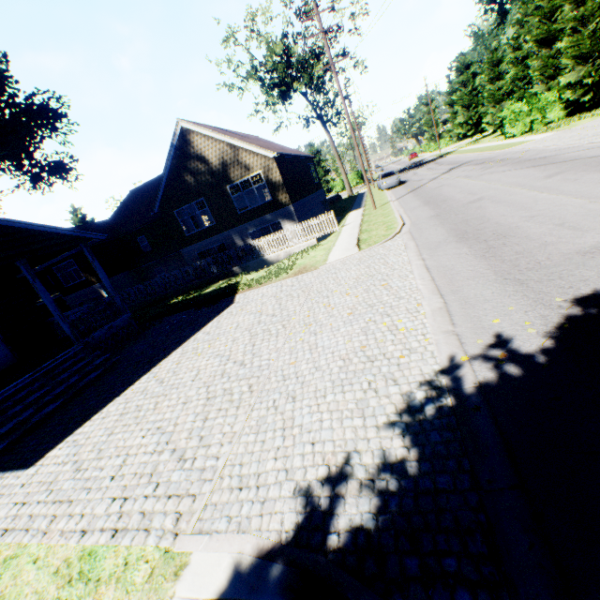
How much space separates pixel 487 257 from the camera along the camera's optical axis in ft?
23.5

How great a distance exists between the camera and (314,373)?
5422 mm

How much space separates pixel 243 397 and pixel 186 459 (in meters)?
1.40

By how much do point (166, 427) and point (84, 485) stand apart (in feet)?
4.75

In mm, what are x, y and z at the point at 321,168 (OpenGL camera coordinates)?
(4098, 25589, -58281)

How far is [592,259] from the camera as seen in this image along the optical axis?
544 centimetres

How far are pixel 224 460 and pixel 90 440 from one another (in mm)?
4068

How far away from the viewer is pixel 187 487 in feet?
13.6

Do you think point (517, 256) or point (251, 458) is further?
point (517, 256)

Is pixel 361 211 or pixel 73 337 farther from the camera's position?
pixel 361 211

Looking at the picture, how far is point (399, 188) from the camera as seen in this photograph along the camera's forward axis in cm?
2741

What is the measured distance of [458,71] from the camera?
43.6m

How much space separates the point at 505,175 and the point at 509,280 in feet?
40.6

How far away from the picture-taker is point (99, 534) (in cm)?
398

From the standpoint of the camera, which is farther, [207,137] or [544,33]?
[544,33]

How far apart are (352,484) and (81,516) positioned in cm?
417

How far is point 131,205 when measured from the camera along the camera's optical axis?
32.8 meters

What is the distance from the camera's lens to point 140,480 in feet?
15.3

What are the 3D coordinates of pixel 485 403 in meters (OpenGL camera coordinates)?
(2.19, -1.22, -3.54)

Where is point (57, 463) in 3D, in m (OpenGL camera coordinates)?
(-4.91, -3.31, -6.07)

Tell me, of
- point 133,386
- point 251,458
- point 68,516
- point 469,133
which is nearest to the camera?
point 251,458

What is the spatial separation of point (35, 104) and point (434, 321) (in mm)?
35887

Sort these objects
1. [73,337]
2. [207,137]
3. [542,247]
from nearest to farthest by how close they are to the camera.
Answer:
[542,247], [73,337], [207,137]
